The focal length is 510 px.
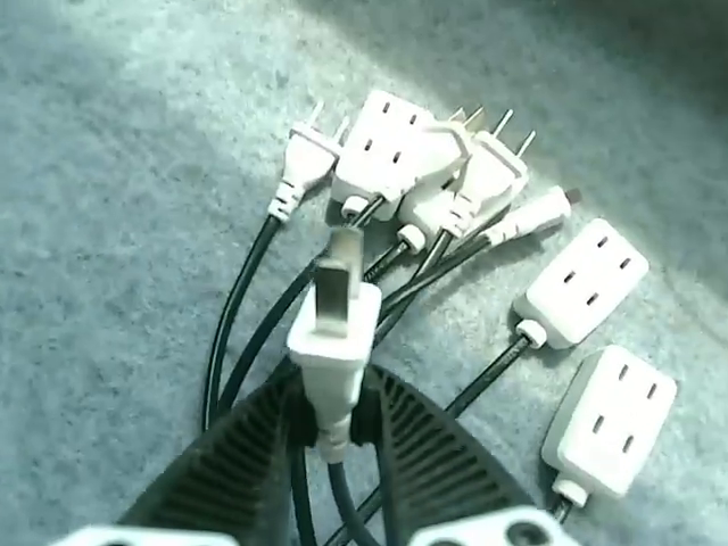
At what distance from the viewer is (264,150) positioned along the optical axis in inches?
8.60

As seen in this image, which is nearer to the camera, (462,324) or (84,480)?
(84,480)

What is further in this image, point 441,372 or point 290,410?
point 441,372

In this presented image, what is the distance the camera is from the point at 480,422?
0.197 m

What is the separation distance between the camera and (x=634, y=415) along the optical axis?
0.186 m

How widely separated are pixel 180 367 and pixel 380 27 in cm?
18.1

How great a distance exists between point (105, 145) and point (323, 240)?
96 mm

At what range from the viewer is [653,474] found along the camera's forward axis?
0.201 m

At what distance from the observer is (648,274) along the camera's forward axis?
0.231 m

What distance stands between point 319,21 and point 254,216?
0.346ft

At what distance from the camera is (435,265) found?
0.192 m

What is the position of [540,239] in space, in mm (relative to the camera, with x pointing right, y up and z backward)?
(73, 15, -226)

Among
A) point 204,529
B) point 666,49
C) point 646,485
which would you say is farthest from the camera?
point 666,49

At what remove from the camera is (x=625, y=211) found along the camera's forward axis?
0.239 m

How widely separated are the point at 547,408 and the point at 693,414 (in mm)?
64

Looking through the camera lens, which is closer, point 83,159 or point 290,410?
point 290,410

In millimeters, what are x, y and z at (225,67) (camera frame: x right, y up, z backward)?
(-67, 91, -228)

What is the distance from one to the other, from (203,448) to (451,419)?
0.156ft

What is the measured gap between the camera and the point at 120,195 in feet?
0.664

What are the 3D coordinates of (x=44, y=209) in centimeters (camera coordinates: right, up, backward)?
(-12.6, 2.4, -19.6)

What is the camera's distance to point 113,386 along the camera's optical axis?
0.181 m

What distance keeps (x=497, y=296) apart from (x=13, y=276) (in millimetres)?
185

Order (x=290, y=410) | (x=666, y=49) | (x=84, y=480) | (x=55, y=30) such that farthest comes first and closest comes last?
(x=666, y=49) → (x=55, y=30) → (x=84, y=480) → (x=290, y=410)
